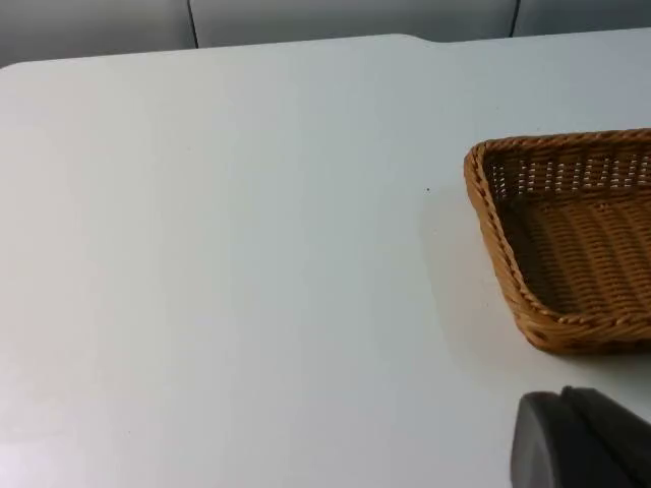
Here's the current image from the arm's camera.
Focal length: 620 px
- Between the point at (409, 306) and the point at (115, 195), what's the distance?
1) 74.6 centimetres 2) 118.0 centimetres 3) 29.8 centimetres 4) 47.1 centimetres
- 3) 29.8 centimetres
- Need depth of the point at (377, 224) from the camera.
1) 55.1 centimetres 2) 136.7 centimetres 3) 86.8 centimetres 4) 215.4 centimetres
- 1) 55.1 centimetres
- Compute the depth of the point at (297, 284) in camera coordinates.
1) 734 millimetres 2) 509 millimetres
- 2) 509 millimetres
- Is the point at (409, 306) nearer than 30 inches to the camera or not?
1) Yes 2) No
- 1) Yes
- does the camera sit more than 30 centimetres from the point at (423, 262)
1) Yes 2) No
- 1) Yes
